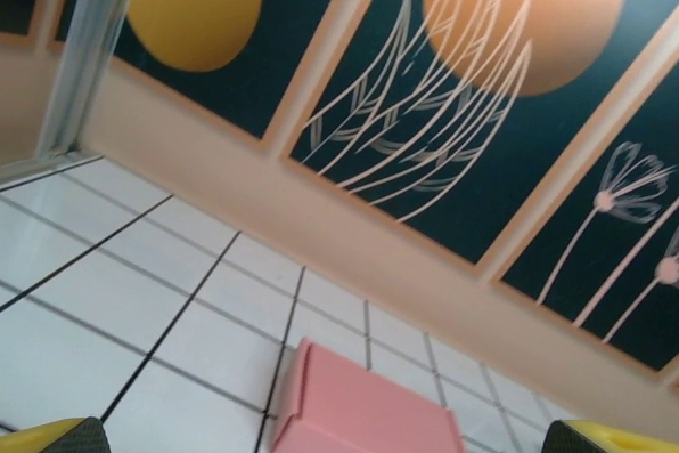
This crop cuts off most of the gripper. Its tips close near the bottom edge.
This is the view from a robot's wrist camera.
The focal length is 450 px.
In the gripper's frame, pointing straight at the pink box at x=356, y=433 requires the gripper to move down.
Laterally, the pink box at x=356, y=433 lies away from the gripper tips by 2.4 centimeters to the right.
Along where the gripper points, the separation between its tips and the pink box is 16.8 centimeters.
